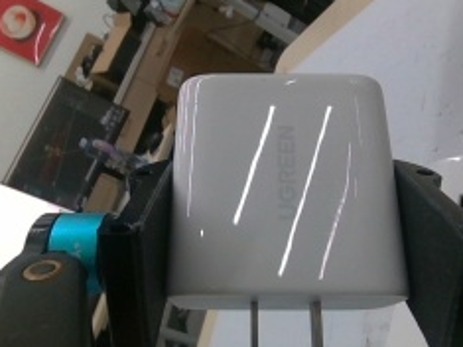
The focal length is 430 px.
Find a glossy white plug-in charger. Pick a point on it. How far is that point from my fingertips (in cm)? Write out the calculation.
Where the fingertips would meet: pixel (279, 217), depth ≈ 11.4 cm
Glossy white plug-in charger: pixel (286, 237), depth ≈ 7.7 cm
Ahead = object depth - fingertip depth = 7.7 - 11.4 = -3.7 cm
Right of the fingertips ≈ -0.2 cm
Down from the fingertips ≈ 0.1 cm
Total distance = √(ahead² + right² + down²) = √((-3.7)² + (-0.2)² + 0.1²) = 3.7 cm
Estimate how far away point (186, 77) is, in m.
2.56
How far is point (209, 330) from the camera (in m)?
0.49
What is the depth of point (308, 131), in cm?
8.3
